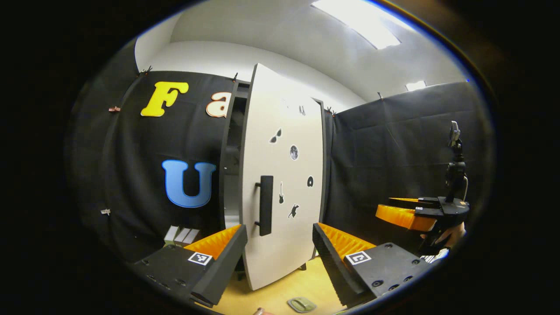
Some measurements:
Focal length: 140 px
- camera distance: pixel (222, 201) less than pixel (191, 153)?
- Yes.
- Guess how far pixel (245, 61) is from the lens. No need to be exact. Tell me briefly.
- It's about 1.03 m away.
- Report the depth value at pixel (371, 134). No need to be exact. Tell me briefly.
- Somewhere near 1.04 m.
- So how far away from us is pixel (338, 214) in this picture? No need to be exact. Tell me briefly.
- About 1.15 m from the camera.
- Figure out whether pixel (360, 100) or pixel (187, 149) is nearer the camera. Tell me briefly.
- It looks like pixel (187, 149) is nearer.
